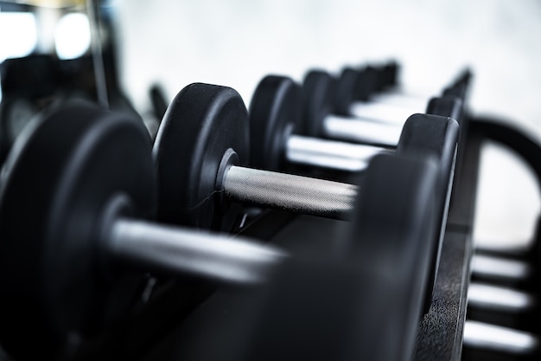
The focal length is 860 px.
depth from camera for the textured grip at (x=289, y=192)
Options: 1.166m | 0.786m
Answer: 0.786m
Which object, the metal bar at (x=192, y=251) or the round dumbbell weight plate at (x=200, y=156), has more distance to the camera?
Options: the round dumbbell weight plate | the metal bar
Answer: the round dumbbell weight plate
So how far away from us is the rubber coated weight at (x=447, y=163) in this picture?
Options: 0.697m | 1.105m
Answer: 0.697m
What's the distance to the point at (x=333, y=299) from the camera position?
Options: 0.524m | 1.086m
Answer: 0.524m
